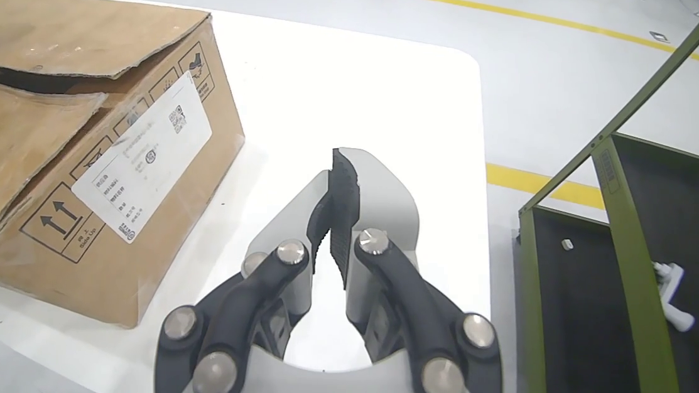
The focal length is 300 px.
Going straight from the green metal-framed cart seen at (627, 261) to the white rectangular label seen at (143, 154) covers 28.9 inches.
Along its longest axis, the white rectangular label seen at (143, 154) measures 5.0 inches.
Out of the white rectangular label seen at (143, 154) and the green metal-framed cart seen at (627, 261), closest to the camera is the white rectangular label.
